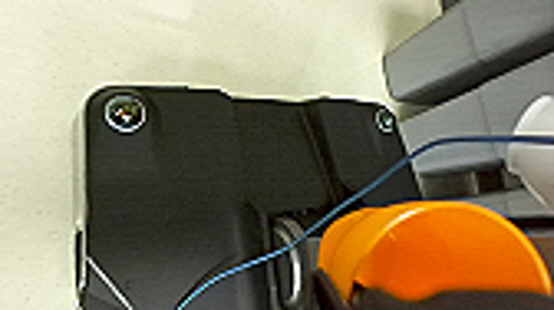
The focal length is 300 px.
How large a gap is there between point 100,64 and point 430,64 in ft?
3.143

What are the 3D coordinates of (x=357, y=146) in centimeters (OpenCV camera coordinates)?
(17.1, -1.7, 63.3)

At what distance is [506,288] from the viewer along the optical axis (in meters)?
0.165

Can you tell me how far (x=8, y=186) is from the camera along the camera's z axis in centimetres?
56.8

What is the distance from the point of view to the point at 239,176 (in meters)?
0.466

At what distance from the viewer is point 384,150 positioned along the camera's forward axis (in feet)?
2.187

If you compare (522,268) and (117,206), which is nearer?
(522,268)

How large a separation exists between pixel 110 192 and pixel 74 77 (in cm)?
42.9

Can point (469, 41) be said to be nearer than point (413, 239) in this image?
No

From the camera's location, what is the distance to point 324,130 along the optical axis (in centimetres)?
60.8

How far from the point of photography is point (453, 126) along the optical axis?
2.874 ft

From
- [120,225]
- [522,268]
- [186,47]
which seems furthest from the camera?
[186,47]

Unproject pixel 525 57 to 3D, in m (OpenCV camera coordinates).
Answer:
(0.714, -0.279, 0.855)

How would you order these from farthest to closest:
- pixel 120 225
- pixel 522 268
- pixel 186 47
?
pixel 186 47
pixel 120 225
pixel 522 268

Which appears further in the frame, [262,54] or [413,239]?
[262,54]

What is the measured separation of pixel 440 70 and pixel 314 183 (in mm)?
667

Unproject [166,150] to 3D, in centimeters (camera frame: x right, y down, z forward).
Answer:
(-16.3, -0.7, 44.2)

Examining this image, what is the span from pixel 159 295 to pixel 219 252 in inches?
3.47

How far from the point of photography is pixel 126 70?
716mm

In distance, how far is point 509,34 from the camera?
0.845 metres

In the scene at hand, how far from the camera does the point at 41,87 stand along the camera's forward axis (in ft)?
2.115

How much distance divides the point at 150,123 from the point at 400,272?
386 mm
